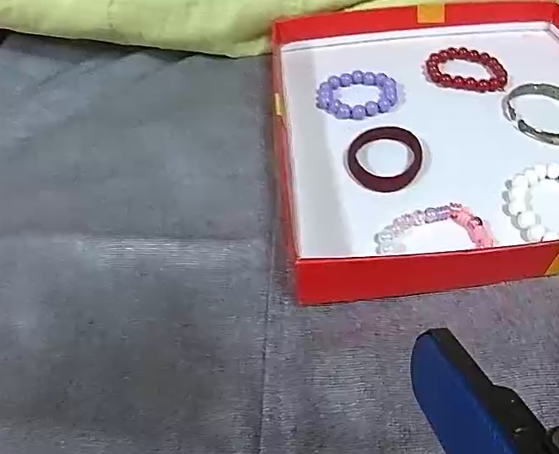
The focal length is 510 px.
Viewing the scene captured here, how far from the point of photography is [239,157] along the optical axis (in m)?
0.324

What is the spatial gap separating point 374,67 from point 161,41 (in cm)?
18.0

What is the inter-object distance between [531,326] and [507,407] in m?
0.149

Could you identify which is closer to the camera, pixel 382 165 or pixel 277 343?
pixel 277 343

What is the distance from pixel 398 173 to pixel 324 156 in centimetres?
4.7

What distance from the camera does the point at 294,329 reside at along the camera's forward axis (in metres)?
0.231

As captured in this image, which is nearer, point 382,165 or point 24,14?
point 382,165

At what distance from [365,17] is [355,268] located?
0.266 m

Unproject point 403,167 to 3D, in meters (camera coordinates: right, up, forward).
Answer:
(0.073, 0.033, 0.291)

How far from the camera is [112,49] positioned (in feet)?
1.444

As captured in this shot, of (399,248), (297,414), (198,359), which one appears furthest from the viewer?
(399,248)

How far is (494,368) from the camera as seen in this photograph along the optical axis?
20.2 centimetres

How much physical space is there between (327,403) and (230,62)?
1.010ft

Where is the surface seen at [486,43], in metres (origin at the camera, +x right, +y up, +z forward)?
(0.180, 0.149, 0.387)

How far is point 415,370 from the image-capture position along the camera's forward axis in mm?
120

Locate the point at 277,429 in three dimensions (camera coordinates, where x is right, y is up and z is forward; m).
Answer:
(0.001, -0.082, 0.196)

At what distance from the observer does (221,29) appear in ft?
1.303

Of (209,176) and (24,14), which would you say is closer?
(209,176)

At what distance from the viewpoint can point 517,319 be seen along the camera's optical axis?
8.56 inches

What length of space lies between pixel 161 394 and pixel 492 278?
160mm

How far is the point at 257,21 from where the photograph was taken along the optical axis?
39.5 cm

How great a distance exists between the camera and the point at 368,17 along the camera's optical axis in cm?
39.9

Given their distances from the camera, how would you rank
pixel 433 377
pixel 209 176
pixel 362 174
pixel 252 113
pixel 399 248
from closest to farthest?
1. pixel 433 377
2. pixel 399 248
3. pixel 362 174
4. pixel 209 176
5. pixel 252 113
